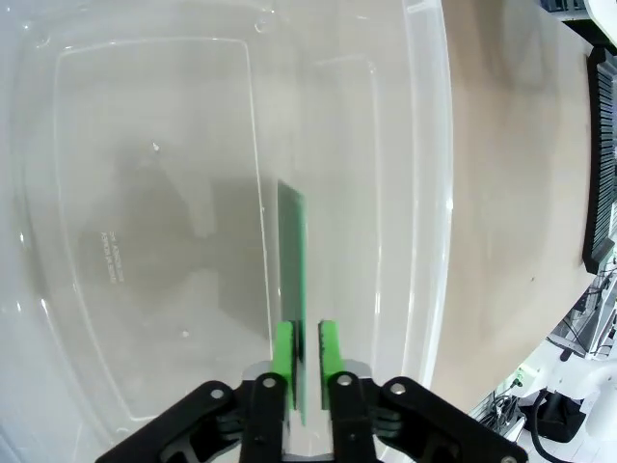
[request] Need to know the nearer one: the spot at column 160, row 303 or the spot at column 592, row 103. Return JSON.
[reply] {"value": "spot at column 160, row 303"}
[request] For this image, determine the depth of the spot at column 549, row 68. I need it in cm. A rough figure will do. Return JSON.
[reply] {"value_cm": 37}
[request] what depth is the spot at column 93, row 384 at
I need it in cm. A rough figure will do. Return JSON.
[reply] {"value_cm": 18}
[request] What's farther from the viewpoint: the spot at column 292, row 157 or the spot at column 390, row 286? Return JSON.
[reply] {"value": "spot at column 390, row 286"}
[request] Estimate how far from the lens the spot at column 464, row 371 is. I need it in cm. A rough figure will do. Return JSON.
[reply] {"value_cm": 40}
